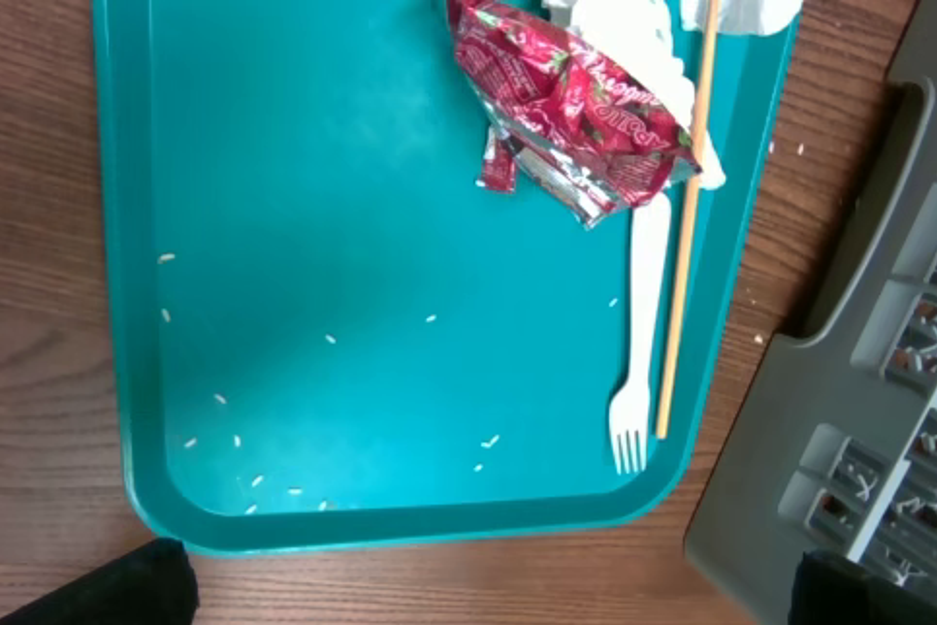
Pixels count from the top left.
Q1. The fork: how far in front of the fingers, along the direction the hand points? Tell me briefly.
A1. 23.9 centimetres forward.

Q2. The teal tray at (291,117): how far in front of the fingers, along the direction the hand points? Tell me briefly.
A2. 20.9 centimetres forward.

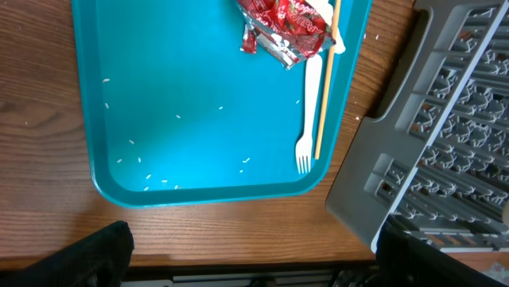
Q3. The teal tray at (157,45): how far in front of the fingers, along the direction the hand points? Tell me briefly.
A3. 20.3 centimetres forward.

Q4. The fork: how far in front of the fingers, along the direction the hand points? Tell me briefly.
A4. 25.0 centimetres forward.

